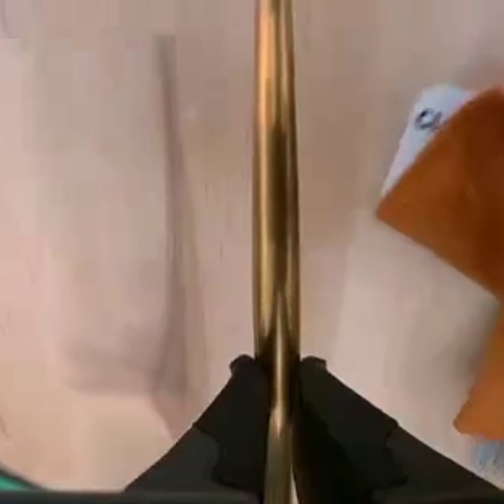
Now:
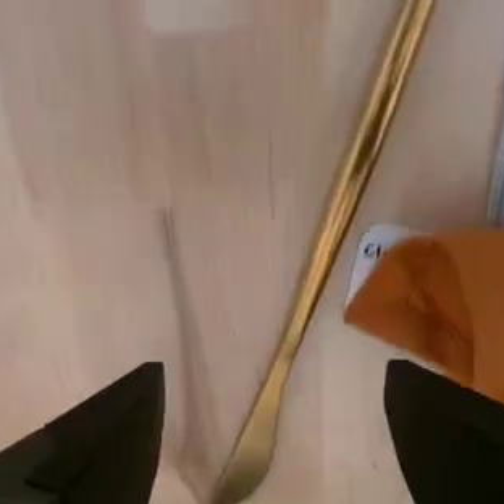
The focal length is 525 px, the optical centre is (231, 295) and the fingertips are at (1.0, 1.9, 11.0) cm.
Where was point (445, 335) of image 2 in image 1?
[502, 248]
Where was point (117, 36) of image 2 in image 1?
out of view
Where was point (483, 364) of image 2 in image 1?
out of view
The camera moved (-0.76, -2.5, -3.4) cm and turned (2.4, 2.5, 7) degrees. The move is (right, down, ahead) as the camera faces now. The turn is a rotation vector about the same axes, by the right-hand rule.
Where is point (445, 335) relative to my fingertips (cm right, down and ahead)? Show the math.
Same point in image 1: (502, 248)
Lens distortion: small
Without the rotation = (502, 248) rotated by (-2.4, -2.5, -7) degrees = (466, 240)
Shift in y = 240 − 335 = -95 px
Pixels from centre = 240 − 295 = -55 px
Depth = (focal length × move down − pixels from centre × move ahead) / shift = (525 × (-2.5) − (-55) × (-3.4)) / (-95) = (-1312.5 − 187) / (-95) = -1499.5 / (-95) = 15.8 cm
Right of the camera = (x − centre x) × depth / focal length = (445 − 231) × 15.8 / 525 = 6.4 cm
Down from the camera = (y − centre y) × depth / focal length = (335 − 295) × 15.8 / 525 = 1.2 cm
From the fingertips = (right, down, depth) − fingertips = (6.4, 1.2, 15.8) − (1.0, 1.9, 11.0) = (5.4, -0.7, 4.8) cm
Between the fingers? no
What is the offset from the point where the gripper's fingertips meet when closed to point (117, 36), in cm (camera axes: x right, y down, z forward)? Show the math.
Same point in image 1: out of view, so can't triangulate
Depth ≈ 12.9 cm
Right of the camera = (x − centre x) × depth / focal length = (117 − 231) × 12.9 / 525 = -2.8 cm
Down from the camera = (y − centre y) × depth / focal length = (36 − 295) × 12.9 / 525 = -6.4 cm
From the fingertips = (right, down, depth) − fingertips = (-2.8, -6.4, 12.9) − (1.0, 1.9, 11.0) = (-3.8, -8.3, 1.9) cm
Between the fingers? no
